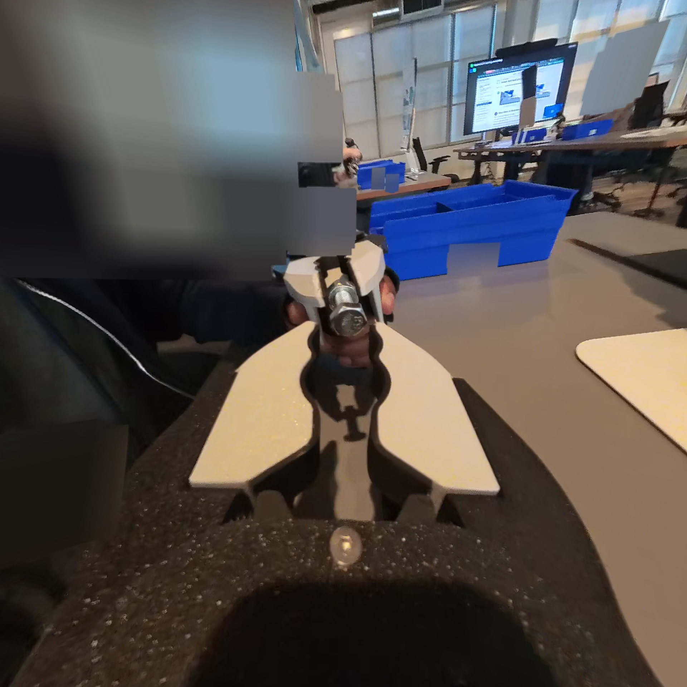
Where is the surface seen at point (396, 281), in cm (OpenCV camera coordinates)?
(4.2, -4.9, 22.8)

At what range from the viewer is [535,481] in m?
0.065

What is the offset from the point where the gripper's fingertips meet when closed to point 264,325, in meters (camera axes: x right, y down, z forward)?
(-0.098, -0.014, 0.209)

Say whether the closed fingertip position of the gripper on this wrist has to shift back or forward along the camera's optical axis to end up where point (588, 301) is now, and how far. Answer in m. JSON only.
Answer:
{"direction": "forward", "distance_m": 0.215}

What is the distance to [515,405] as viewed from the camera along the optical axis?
9.61 inches

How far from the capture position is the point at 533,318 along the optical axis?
0.345 meters

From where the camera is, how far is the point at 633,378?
0.244 meters

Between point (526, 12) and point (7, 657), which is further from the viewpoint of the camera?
point (526, 12)

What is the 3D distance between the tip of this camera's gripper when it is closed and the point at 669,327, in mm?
366

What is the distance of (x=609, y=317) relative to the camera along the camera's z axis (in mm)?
326

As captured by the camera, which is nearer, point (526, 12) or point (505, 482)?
point (505, 482)

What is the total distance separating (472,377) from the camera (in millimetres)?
280

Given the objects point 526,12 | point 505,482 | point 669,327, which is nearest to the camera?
point 505,482

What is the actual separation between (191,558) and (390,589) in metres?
0.033

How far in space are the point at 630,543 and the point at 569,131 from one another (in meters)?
3.520

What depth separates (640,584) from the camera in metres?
0.143

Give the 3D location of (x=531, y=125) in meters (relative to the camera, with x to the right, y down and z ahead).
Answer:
(1.816, -2.105, 2.778)

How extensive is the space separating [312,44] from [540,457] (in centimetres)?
609.2

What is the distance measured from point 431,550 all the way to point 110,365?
1.049 ft

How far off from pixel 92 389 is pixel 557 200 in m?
0.607

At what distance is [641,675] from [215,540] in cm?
6.7

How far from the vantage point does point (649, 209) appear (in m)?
2.793

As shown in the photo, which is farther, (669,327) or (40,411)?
(669,327)

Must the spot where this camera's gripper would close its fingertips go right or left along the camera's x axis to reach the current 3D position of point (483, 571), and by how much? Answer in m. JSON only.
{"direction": "right", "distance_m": 0.022}

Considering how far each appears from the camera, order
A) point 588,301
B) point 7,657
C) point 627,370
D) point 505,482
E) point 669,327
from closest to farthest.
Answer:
1. point 505,482
2. point 7,657
3. point 627,370
4. point 669,327
5. point 588,301

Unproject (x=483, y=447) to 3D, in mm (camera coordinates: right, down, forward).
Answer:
(35, 26, 73)

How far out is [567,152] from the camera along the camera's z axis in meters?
2.336
